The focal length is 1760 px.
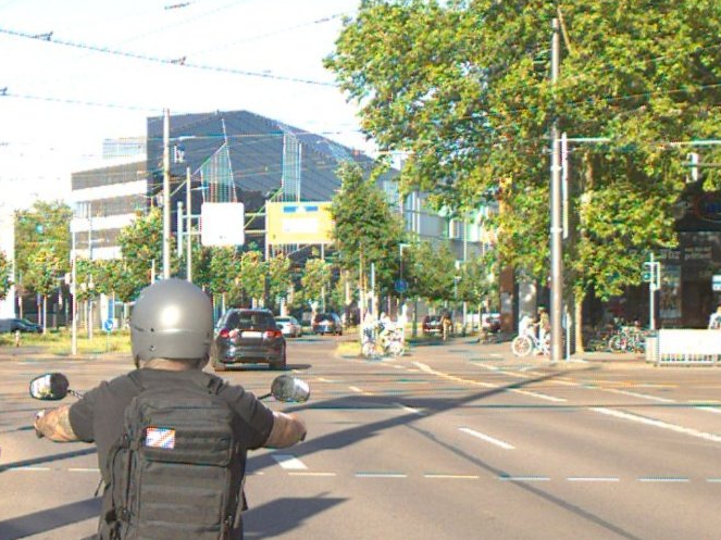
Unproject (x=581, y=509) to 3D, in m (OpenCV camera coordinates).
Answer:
(1.76, 1.84, 14.37)

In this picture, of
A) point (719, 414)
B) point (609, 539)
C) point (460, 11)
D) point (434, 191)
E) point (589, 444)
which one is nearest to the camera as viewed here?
point (609, 539)

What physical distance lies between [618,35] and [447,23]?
5909 mm

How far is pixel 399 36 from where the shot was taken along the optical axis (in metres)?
66.3

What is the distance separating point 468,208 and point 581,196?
463 centimetres

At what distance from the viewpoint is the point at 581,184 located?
67866 mm

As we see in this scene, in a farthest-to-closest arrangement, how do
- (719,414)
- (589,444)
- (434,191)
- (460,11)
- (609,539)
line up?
(434,191)
(460,11)
(719,414)
(589,444)
(609,539)

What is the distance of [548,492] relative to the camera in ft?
51.8

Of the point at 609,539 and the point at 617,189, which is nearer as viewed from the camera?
the point at 609,539

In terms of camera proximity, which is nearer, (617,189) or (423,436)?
(423,436)

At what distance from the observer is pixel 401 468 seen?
17720 mm

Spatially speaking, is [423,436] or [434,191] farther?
[434,191]

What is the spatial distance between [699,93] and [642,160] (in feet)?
10.5

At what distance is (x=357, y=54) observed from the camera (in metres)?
67.1

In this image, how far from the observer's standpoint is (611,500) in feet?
50.2

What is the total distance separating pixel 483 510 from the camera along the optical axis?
556 inches

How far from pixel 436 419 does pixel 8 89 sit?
11662 mm

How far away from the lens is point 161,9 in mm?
26363

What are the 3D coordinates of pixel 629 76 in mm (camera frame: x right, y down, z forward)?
(9396, -6510, 63812)

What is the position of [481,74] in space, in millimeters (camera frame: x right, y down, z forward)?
(4209, -6561, 63075)

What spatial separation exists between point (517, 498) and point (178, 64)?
16.1 metres

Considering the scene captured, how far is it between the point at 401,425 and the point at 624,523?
10521 mm

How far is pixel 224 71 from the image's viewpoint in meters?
30.5
